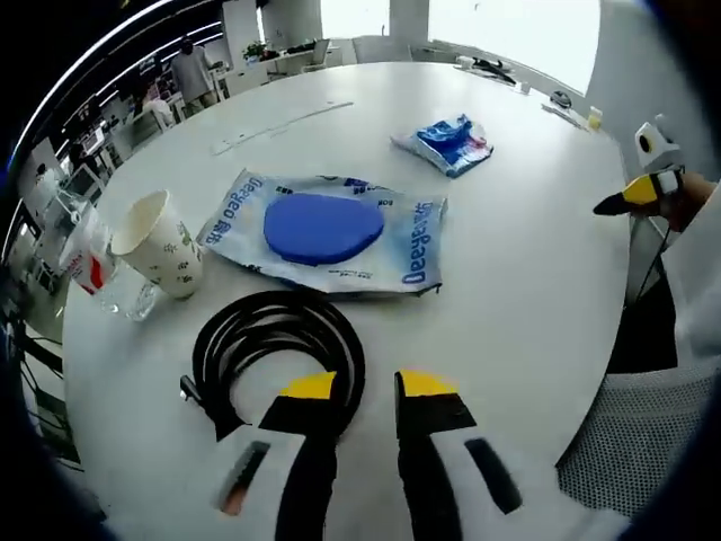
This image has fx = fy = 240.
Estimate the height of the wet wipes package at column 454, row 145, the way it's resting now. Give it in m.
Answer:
0.032 metres
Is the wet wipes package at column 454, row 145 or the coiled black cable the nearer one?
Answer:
the coiled black cable
